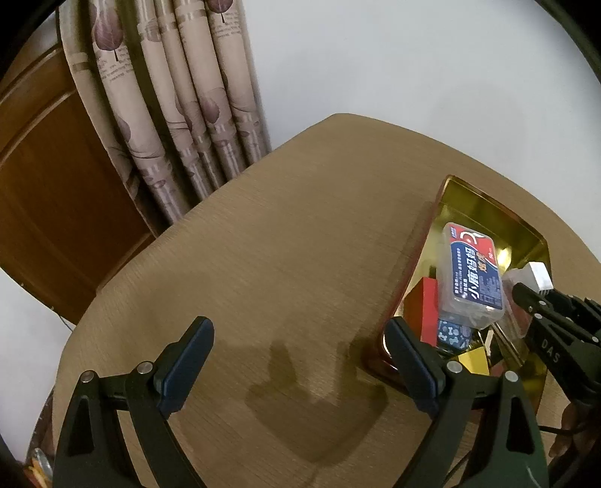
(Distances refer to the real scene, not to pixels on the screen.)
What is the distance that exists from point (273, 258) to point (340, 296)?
83mm

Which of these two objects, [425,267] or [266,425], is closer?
[266,425]

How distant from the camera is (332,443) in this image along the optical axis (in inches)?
5.42

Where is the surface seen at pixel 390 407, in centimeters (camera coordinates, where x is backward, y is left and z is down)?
(-15.1, -7.5, 12.7)

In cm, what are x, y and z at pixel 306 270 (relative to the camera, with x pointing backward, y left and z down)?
(-23.5, -0.7, 1.6)

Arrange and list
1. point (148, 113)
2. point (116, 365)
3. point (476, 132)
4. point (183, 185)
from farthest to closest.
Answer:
point (183, 185) > point (148, 113) > point (476, 132) > point (116, 365)

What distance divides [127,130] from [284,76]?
422 millimetres

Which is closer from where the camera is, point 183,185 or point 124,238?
point 124,238

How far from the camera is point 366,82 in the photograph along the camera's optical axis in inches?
15.40

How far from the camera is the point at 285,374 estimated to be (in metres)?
0.18

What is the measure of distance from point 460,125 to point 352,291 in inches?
17.05

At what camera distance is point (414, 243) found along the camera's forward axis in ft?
0.81

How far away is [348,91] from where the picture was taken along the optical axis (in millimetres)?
433

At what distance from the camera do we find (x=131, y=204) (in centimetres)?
46.9

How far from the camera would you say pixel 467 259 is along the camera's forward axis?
0.15 meters

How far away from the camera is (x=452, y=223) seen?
180 millimetres

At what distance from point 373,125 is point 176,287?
48.0 cm

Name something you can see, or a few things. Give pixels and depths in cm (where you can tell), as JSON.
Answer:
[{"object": "wooden door", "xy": [49, 188]}, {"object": "floss box", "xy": [471, 270], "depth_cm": 14.8}, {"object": "tin", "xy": [488, 210], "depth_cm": 23.1}, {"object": "white cube", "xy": [539, 276]}]
